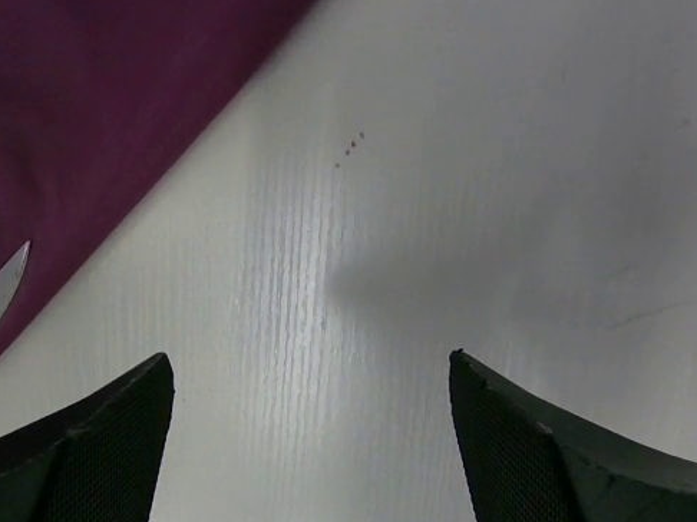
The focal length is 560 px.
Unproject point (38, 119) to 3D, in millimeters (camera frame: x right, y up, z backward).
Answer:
(-124, 56, -218)

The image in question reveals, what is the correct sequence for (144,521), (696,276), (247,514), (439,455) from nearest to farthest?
(144,521), (696,276), (439,455), (247,514)

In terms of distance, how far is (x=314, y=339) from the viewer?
0.194 m

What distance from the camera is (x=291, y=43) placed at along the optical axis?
180mm

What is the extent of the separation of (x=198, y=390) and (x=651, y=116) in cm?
17.5

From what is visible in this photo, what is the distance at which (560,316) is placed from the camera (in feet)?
0.546

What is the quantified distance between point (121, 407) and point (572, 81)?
13.9 centimetres

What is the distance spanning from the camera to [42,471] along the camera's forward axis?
75mm

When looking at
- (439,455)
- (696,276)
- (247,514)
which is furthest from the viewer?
(247,514)

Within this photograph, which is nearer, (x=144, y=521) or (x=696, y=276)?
(x=144, y=521)

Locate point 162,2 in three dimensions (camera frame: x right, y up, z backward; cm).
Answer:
(-6.4, 8.9, -19.2)

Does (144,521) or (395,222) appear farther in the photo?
(395,222)

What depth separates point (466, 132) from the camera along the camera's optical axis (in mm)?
167

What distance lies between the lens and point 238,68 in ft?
0.613

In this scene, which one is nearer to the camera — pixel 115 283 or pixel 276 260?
pixel 276 260

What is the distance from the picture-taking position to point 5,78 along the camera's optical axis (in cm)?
22.0

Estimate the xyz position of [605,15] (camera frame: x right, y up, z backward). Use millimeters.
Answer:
(66, 64, -151)

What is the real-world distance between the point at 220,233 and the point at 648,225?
0.134 metres

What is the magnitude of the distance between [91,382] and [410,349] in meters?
0.141

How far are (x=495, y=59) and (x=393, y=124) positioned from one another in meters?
0.033

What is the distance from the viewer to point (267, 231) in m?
0.193

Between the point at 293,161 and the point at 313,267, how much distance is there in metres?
0.036

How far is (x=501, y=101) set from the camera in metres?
0.163
